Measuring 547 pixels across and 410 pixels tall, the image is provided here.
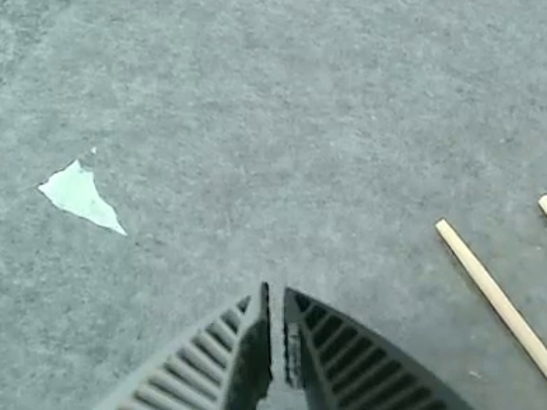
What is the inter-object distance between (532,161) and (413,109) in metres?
0.05

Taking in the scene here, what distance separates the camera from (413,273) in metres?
0.23

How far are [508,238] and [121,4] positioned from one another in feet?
0.62

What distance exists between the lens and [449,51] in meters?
0.28

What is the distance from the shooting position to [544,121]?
26.9 centimetres

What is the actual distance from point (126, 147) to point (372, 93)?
4.10 inches

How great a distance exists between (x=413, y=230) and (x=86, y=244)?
11.7 centimetres

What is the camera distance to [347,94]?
0.27 metres

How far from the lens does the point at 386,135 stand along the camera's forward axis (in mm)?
257

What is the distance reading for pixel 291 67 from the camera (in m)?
0.27

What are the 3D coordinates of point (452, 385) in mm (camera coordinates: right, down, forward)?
(59, 60, 206)

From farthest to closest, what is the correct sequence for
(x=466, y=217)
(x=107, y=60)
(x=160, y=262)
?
(x=107, y=60) > (x=466, y=217) > (x=160, y=262)

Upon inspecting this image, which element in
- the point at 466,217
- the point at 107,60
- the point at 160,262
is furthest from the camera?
the point at 107,60

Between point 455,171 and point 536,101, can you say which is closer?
point 455,171

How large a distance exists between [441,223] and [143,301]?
0.11 m

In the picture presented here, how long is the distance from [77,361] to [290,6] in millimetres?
179

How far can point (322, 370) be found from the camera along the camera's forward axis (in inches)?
4.13

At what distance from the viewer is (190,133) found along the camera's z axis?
24.8 cm

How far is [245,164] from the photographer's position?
0.24 m

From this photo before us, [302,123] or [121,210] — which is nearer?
[121,210]

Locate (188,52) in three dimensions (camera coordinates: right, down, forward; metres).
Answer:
(-0.036, -0.064, 0.269)

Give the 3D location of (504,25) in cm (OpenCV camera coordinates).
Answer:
(11.1, -8.7, 29.8)
